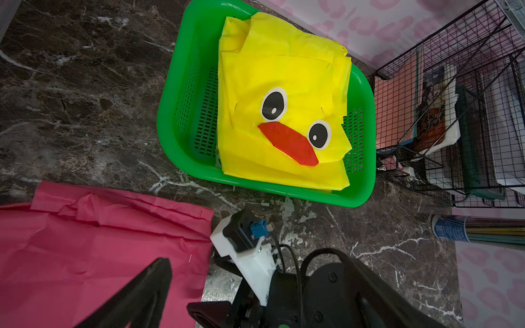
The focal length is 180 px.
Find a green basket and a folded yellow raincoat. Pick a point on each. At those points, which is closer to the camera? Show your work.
Green basket: at (170, 99), depth ≈ 22.6 cm
Folded yellow raincoat: at (283, 99), depth ≈ 31.9 cm
Depths: 22.6 < 31.9
Closer: green basket
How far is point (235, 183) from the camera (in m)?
0.241
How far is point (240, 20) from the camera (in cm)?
28.8
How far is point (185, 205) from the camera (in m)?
0.294
